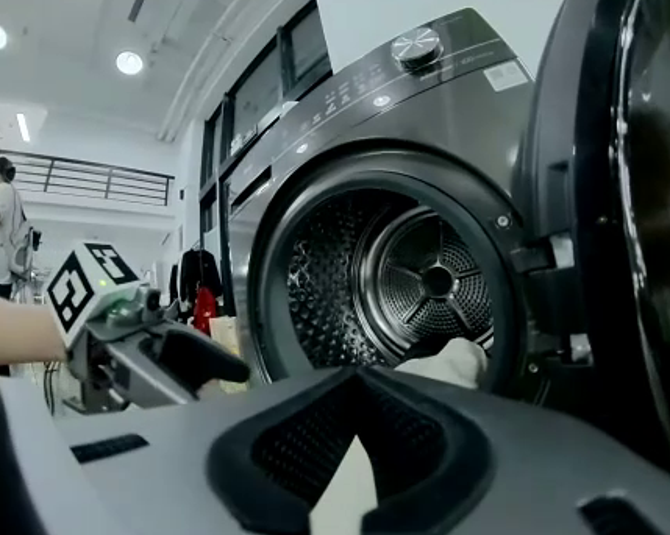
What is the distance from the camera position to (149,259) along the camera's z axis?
426.5cm

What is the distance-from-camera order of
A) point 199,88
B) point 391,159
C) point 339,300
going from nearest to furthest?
1. point 391,159
2. point 339,300
3. point 199,88

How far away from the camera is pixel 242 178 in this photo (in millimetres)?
481

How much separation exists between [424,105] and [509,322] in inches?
9.82

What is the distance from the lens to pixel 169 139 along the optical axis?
15.571ft

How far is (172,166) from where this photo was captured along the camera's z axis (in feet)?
15.343

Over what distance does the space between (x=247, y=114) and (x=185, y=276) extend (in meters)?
2.664

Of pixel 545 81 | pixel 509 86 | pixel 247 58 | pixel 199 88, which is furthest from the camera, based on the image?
pixel 199 88

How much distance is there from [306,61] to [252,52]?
1.654 metres

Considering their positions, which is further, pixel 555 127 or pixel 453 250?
pixel 453 250

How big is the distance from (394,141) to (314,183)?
14.5cm

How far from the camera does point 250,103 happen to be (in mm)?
3230

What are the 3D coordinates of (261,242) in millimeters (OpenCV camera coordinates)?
(-139, -46, 434)

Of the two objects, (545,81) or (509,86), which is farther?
(509,86)

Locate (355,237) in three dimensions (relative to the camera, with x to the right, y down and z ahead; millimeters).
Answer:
(67, -99, 774)

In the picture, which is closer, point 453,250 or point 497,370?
point 497,370

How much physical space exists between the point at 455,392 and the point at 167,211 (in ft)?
18.896

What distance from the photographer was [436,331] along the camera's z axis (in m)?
0.680

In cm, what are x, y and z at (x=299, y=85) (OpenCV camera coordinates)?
(-42.6, -197.9, 214.0)

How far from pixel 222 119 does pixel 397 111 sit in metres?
4.678

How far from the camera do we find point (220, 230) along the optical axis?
11.130 feet

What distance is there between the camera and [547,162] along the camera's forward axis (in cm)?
11.1

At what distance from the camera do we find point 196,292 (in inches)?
117.01
